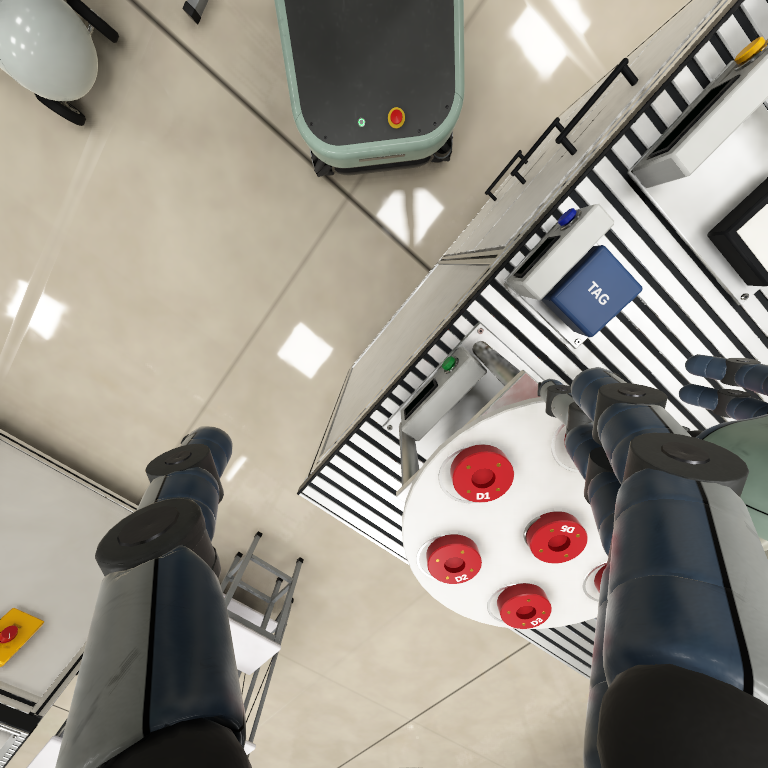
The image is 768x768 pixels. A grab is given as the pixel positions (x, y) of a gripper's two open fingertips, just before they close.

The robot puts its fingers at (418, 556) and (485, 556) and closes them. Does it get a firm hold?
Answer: Yes

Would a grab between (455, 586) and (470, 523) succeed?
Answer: Yes

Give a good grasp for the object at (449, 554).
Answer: [[416, 561], [488, 549]]

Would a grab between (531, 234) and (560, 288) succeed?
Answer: Yes

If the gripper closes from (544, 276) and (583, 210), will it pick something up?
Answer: No

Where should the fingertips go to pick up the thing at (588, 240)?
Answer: [[542, 227], [573, 272]]

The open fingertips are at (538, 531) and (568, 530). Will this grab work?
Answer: No

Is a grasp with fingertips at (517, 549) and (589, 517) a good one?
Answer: Yes

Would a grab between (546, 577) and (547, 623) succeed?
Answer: No

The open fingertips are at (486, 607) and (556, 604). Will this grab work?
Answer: Yes

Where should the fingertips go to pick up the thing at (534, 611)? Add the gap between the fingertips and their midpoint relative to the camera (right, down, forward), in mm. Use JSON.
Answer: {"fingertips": [[488, 610], [556, 593]], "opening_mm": 77, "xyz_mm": [155, 246, 364]}

